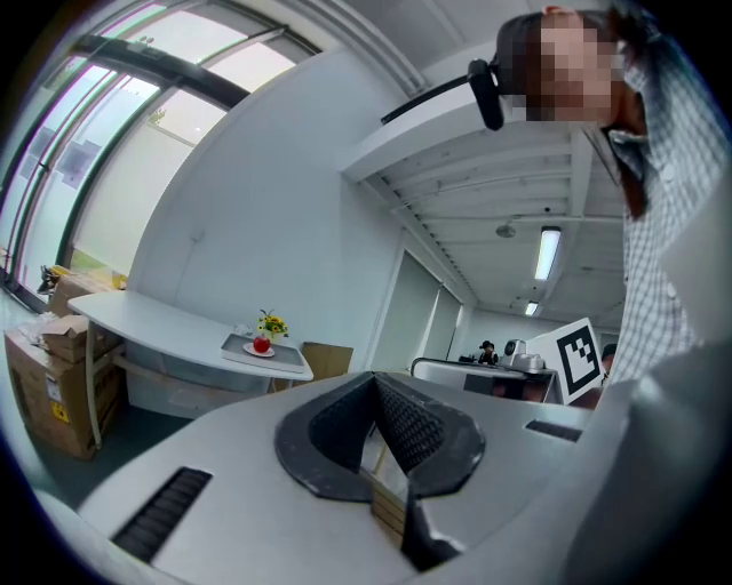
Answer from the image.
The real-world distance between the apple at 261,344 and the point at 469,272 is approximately 3.72m.
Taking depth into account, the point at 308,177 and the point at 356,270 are 1.01m apart.
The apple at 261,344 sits 0.71m from the camera.
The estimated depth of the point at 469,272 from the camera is 3.29m.
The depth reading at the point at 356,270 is 1.81m.
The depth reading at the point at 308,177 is 1.32m.
